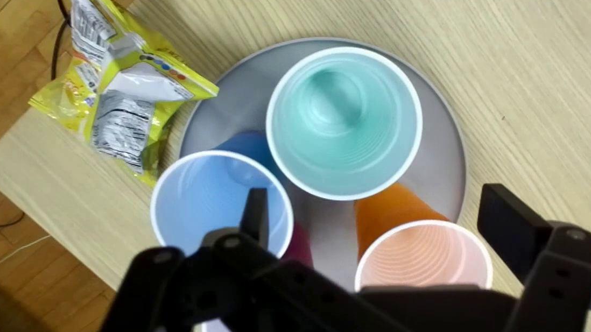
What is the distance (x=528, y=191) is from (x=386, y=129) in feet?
0.59

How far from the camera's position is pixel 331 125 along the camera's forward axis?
356 millimetres

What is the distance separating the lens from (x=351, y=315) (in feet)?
0.26

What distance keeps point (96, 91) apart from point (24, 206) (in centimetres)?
17.5

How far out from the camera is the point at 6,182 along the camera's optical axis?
394 millimetres

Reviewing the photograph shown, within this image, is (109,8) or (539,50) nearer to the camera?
(109,8)

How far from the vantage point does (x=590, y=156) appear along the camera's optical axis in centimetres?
36.1

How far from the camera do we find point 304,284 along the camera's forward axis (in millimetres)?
90

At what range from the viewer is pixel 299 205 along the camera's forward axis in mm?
382

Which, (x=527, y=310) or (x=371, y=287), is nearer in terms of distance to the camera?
(x=527, y=310)

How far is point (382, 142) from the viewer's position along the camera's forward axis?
0.960 ft

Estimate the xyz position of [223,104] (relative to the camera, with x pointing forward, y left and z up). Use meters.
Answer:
(0.351, 0.064, 0.055)

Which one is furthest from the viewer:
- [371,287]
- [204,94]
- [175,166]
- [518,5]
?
[518,5]

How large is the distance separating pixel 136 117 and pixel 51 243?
1216mm

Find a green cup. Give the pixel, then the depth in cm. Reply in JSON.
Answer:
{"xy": [345, 124], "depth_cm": 35.4}

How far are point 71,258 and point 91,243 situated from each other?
107.0cm

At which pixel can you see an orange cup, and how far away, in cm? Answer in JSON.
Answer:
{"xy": [398, 210], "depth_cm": 28.6}

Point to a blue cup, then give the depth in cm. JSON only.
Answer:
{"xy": [211, 199], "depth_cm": 32.3}

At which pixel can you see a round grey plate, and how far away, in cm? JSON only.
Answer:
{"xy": [447, 146], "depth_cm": 35.7}

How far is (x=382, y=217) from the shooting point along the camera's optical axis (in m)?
0.29

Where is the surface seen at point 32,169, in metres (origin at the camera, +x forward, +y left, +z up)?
(0.388, 0.257, -0.004)
